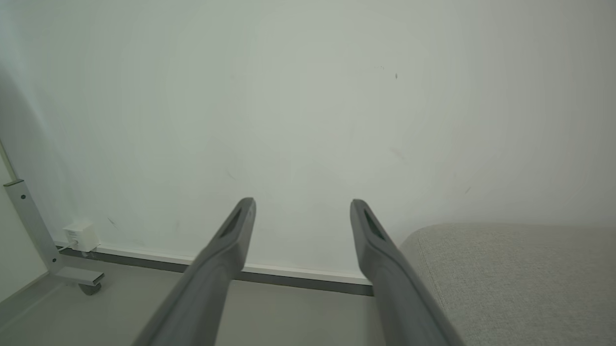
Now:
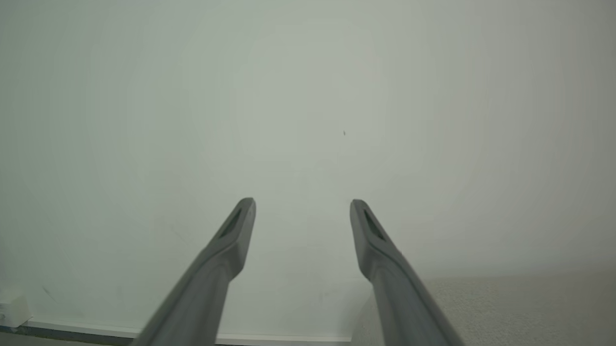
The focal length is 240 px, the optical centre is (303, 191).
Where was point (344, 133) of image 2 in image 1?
[396, 73]
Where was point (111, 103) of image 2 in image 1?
[166, 42]
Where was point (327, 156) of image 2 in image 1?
[376, 98]
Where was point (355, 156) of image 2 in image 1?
[405, 99]
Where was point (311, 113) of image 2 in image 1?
[363, 51]
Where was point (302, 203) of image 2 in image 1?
[347, 147]
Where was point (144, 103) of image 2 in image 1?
[197, 41]
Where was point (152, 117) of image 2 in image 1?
[204, 57]
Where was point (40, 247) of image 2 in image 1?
[105, 182]
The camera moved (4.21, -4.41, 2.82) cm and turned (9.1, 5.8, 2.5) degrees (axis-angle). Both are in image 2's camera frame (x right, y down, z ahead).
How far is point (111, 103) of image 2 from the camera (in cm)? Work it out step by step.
In image 1: (166, 42)
Lens distortion: small
Corrected for the turn = (166, 42) rotated by (-9.1, -5.8, -2.5) degrees = (139, 89)
Parallax in x = 139 - 111 = 28 px
Pixels from centre = 139 - 303 = -164 px
Depth = (focal length · move right - pixels from centre · move ahead) / parallax = (240 · 4.21 - (-164) · 2.82) / 28 = (1010.4 - (-462.48)) / 28 = 1472.88 / 28 = 52.6 cm
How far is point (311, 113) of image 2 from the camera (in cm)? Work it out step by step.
In image 1: (363, 51)
Lens distortion: small
Corrected for the turn = (363, 51) rotated by (-9.1, -5.8, -2.5) degrees = (330, 98)
Parallax in x = 330 - 311 = 19 px
Pixels from centre = 330 - 303 = 27 px
Depth = (focal length · move right - pixels from centre · move ahead) / parallax = (240 · 4.21 - 27 · 2.82) / 19 = (1010.4 - 76.14) / 19 = 934.26 / 19 = 49.2 cm
